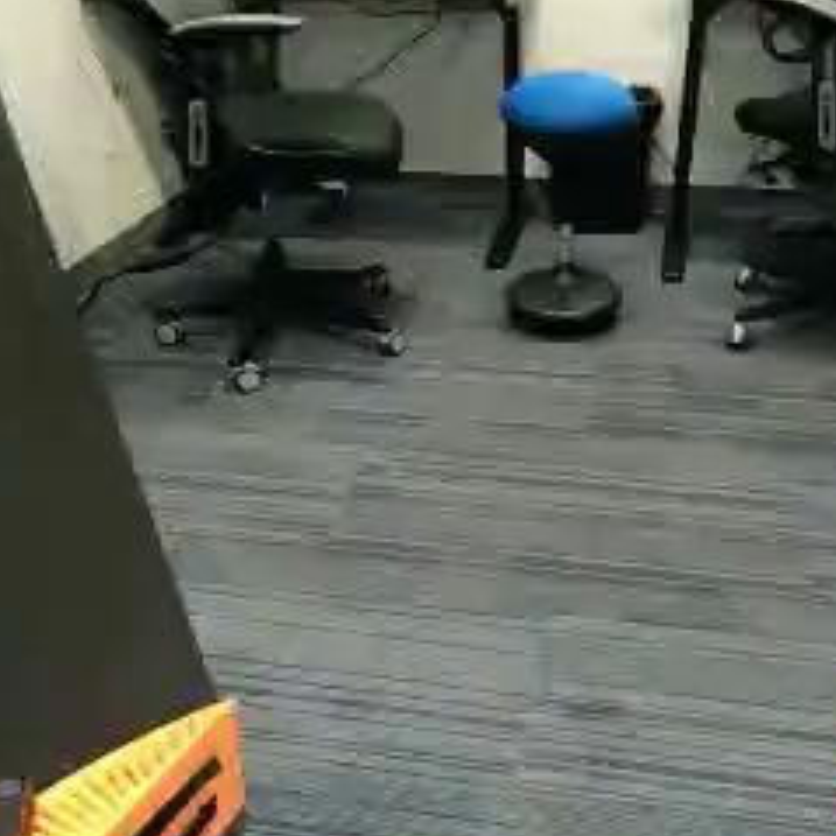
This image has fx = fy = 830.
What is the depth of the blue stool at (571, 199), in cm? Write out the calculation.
Real size: about 59.7 cm
Edge pixels: (571, 71), (571, 334)
Apparent size = 334 - 71 = 263 px
Distance = focal length * real size / apparent size = 830 * 59.7 / 263 = 188.4 cm
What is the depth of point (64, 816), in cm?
13.7
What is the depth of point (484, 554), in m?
1.53
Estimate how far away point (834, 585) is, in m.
1.47
